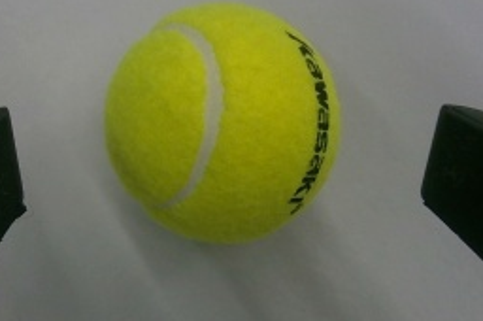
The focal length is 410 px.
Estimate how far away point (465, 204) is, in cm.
7.9
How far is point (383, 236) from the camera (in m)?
0.143
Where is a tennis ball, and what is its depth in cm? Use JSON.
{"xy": [223, 106], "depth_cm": 9.2}
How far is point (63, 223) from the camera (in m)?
0.146
